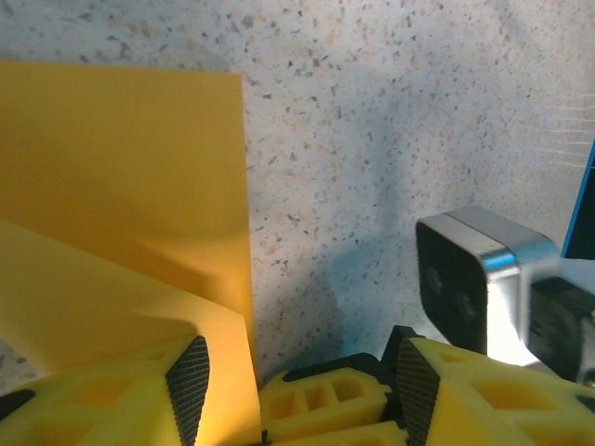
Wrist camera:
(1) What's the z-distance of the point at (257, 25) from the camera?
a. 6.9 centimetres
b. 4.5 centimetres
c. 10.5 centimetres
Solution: c. 10.5 centimetres
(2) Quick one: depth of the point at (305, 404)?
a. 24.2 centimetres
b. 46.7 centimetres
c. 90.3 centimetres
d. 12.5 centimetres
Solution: d. 12.5 centimetres
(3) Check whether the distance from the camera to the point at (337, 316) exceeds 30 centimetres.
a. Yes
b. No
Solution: b. No
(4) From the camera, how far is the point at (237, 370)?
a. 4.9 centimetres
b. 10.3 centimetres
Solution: b. 10.3 centimetres
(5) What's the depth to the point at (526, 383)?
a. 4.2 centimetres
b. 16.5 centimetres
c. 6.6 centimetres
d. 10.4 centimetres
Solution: c. 6.6 centimetres
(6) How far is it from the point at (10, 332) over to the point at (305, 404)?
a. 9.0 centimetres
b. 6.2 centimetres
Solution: a. 9.0 centimetres
